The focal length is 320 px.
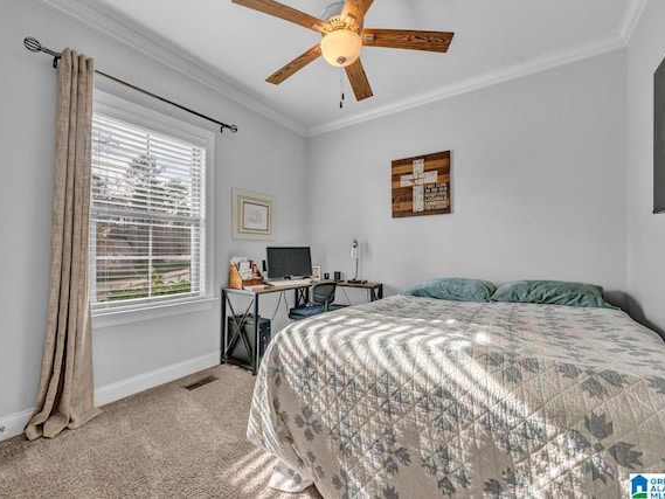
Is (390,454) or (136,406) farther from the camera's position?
(136,406)

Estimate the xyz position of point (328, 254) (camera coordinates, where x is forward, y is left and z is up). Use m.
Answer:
(4.10, 0.05, -0.06)

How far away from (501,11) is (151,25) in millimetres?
2521

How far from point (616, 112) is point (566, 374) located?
8.60ft

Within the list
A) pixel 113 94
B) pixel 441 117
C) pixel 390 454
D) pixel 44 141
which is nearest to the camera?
pixel 390 454

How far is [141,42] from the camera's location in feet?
8.00

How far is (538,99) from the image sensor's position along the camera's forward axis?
2.89 metres

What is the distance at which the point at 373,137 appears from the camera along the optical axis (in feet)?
12.5

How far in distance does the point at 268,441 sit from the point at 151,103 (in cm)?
265

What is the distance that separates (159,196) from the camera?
8.73 feet

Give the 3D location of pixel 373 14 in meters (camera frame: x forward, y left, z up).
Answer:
(2.24, -0.28, 1.64)

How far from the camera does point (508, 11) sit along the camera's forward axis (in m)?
2.24

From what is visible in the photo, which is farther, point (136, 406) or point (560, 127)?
point (560, 127)

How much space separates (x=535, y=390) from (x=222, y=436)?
5.61ft

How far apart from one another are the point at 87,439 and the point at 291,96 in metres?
3.36

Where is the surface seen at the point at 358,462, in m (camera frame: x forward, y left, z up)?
(1.30, -0.10, -0.87)

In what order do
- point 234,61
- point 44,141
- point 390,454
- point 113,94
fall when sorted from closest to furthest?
point 390,454 → point 44,141 → point 113,94 → point 234,61

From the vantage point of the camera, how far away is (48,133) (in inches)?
77.9

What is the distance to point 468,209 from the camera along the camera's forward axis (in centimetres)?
320

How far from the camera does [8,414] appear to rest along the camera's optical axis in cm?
182

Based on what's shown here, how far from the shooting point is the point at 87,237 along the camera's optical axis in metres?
2.07

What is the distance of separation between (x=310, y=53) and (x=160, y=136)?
4.89 ft

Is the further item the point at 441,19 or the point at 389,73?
the point at 389,73
